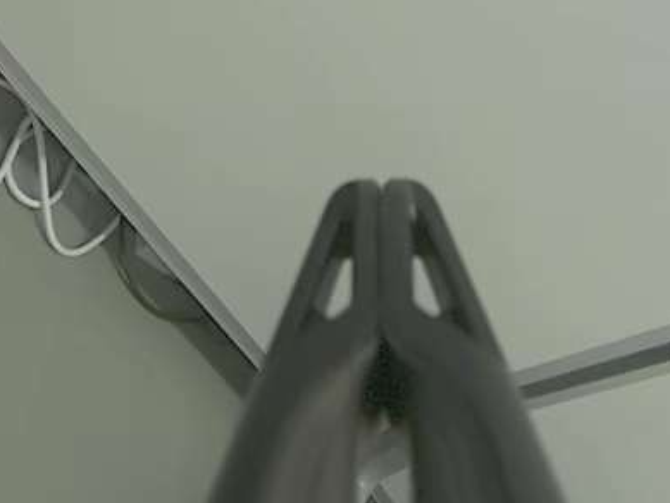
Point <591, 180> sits 29.5 inches from the camera.
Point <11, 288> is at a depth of 29.9 inches.
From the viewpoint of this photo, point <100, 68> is 28.5 inches away.
